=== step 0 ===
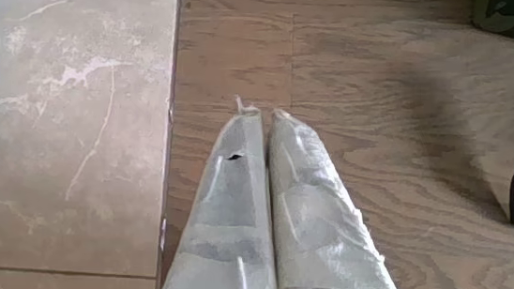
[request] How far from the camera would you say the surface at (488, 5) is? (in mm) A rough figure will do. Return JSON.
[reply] {"answer_mm": 683}
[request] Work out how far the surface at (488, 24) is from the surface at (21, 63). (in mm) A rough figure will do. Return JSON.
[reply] {"answer_mm": 520}
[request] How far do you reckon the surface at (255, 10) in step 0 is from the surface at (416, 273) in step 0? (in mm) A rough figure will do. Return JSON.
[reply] {"answer_mm": 338}
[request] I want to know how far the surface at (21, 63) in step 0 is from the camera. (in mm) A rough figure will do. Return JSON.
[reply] {"answer_mm": 659}
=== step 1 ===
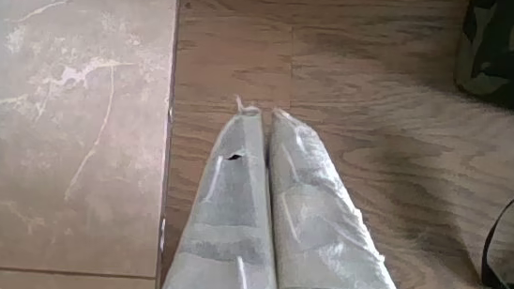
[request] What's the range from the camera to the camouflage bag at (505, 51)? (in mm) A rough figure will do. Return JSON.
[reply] {"answer_mm": 588}
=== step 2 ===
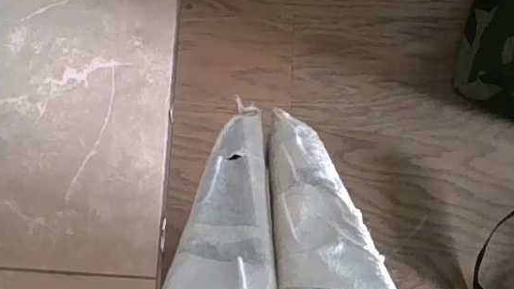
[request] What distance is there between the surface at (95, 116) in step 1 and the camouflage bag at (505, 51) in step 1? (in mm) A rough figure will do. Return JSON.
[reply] {"answer_mm": 416}
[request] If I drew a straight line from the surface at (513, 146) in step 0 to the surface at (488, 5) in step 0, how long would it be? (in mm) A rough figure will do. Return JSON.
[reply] {"answer_mm": 155}
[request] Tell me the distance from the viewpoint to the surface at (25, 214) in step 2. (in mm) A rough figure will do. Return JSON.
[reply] {"answer_mm": 624}
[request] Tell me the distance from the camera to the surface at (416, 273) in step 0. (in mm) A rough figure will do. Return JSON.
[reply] {"answer_mm": 650}
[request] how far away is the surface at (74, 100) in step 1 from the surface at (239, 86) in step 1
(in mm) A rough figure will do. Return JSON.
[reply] {"answer_mm": 183}
